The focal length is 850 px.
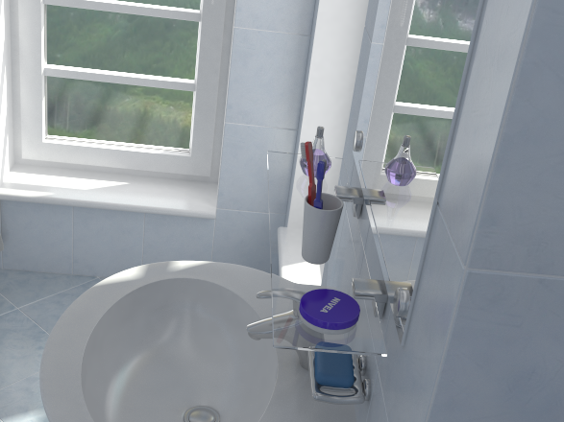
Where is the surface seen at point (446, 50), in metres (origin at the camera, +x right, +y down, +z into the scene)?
(0.20, -0.19, 1.01)

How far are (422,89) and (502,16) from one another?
29cm

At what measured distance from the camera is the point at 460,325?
0.91 m

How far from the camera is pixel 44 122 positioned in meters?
3.10

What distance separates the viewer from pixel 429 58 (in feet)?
3.60

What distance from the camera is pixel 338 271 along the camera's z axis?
128 cm

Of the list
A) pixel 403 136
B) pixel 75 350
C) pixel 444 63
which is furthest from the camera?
pixel 75 350

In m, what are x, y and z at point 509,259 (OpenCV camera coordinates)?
(0.23, 0.05, 0.87)

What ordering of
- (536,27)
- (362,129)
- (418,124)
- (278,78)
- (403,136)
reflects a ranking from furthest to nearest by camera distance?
1. (278,78)
2. (362,129)
3. (403,136)
4. (418,124)
5. (536,27)

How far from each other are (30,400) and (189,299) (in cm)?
108

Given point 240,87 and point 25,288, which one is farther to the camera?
point 25,288

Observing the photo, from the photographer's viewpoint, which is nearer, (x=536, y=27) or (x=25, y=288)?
(x=536, y=27)

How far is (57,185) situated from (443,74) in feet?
7.50

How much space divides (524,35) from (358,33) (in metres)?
1.95

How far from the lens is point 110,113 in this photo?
3.10 meters

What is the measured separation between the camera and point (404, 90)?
123 centimetres

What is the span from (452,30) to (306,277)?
0.43 meters

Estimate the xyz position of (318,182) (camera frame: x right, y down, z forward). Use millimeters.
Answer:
(52, -40, 1205)

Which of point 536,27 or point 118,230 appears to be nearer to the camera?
point 536,27

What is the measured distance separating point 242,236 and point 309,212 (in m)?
1.89

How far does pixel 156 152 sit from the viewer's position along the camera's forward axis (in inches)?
125

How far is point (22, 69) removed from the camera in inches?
118

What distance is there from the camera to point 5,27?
2880 mm
